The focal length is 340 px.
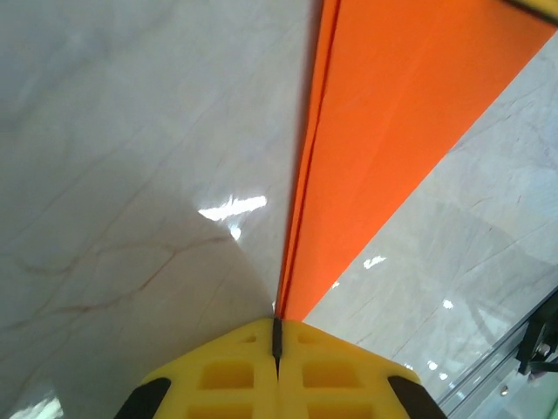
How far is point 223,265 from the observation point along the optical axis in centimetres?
7.6

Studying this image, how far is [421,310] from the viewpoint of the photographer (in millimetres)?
148

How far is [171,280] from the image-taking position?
0.070m

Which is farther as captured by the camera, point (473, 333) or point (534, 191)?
point (473, 333)

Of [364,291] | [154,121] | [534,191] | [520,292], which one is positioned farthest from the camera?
[520,292]

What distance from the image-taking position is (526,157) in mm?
158

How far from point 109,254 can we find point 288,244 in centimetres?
4.2

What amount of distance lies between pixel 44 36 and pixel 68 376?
0.058 m

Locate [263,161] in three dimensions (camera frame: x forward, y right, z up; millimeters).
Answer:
(73, -2, 10)

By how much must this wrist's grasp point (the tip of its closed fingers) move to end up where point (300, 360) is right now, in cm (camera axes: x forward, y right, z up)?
(-2.3, 0.5, 0.5)

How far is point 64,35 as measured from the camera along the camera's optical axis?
0.152ft

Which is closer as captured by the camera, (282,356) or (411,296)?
(282,356)

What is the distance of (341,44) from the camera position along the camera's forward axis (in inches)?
2.89

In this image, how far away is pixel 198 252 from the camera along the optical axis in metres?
0.071

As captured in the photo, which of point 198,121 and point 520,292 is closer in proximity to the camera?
point 198,121

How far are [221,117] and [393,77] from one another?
0.162 feet

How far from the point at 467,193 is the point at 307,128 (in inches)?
3.64

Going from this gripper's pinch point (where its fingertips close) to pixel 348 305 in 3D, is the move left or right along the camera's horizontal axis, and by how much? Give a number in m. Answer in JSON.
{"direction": "right", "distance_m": 0.024}

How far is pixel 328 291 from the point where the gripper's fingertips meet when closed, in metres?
0.021

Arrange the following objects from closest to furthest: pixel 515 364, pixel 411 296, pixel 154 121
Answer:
pixel 154 121, pixel 411 296, pixel 515 364

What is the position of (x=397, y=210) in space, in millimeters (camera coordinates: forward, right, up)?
(110, 40, 0)

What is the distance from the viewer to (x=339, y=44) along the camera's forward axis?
0.240 feet

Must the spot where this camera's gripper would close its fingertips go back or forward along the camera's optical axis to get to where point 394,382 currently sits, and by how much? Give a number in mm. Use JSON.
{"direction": "back", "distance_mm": 32}

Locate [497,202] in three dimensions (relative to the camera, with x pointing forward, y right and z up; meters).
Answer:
(0.158, 0.104, 0.004)

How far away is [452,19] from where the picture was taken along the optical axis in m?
0.092

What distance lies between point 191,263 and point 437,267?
0.113m
